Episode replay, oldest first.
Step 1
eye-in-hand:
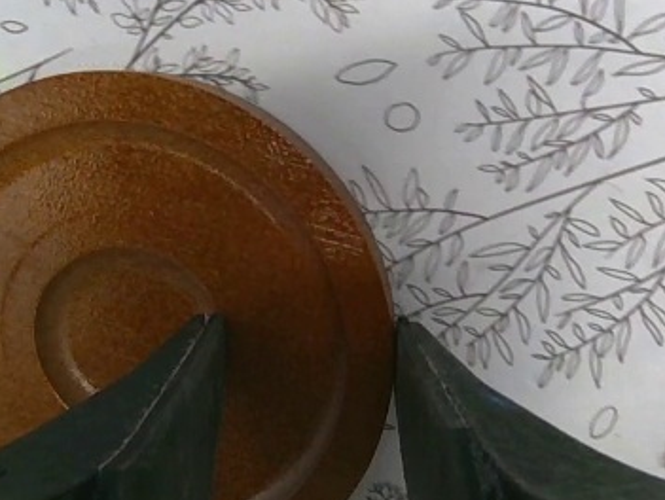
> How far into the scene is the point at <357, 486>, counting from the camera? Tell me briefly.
Roughly 16.0 cm from the viewpoint.
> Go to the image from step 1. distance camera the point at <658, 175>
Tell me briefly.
13.9 cm.
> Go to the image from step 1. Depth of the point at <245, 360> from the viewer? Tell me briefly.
About 15.0 cm from the camera.
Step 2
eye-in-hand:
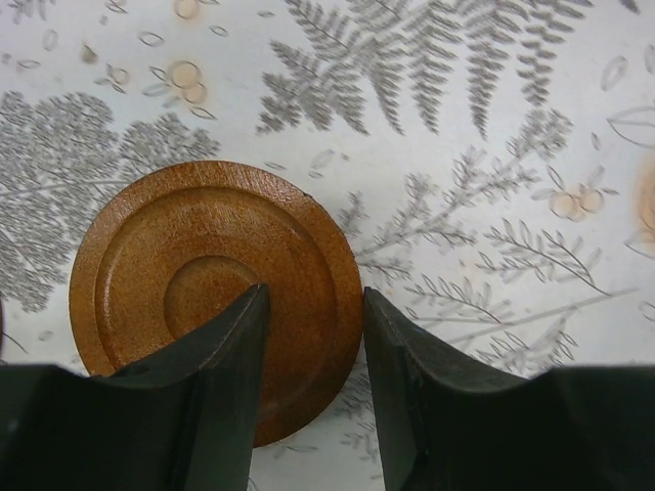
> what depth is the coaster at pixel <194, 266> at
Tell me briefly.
It's about 14.4 cm away.
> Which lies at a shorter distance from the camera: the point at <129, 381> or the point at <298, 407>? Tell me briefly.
The point at <129, 381>.
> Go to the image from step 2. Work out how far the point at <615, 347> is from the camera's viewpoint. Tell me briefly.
It's about 15.3 cm away.
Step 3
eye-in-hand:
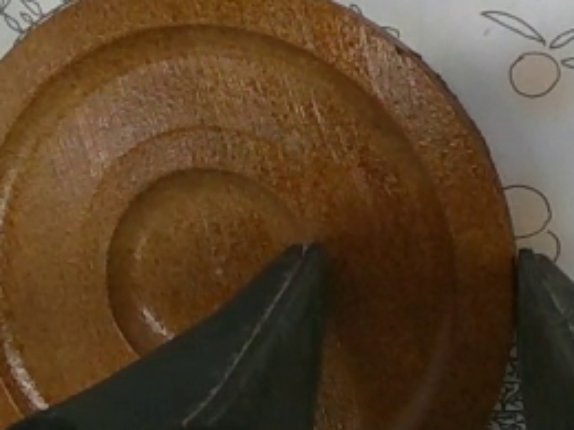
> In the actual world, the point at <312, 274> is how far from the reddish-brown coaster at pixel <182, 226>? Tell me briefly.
It's about 3.8 cm.
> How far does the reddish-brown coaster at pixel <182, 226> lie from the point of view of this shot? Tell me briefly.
It's about 16.2 cm away.
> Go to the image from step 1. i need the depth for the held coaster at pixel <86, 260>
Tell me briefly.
It's about 15.0 cm away.
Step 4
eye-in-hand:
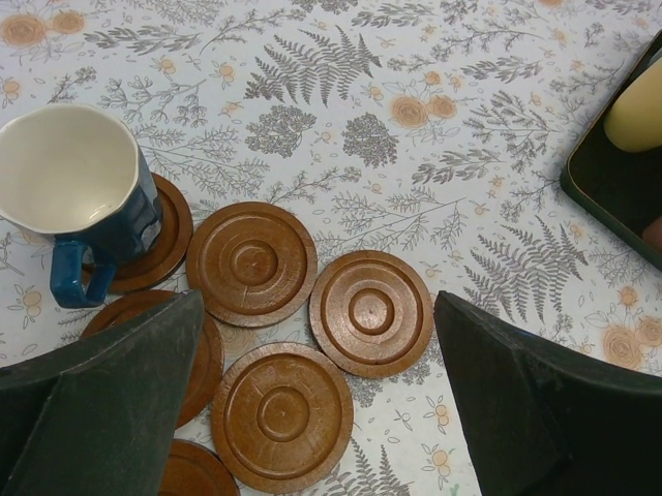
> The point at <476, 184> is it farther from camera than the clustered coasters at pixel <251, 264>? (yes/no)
yes
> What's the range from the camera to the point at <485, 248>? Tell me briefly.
Depth: 39.3 cm.
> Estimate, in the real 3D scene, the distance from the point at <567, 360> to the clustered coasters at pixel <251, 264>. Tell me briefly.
Looks like 28.3 cm.
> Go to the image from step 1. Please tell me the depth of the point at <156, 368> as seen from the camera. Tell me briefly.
Approximately 11.2 cm.
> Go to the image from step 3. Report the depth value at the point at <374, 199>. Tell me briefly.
14.9 cm, roughly.
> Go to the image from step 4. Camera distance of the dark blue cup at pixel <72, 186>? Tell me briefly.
27.2 cm.
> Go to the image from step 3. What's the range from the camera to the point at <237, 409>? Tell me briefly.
Its depth is about 8.4 cm.
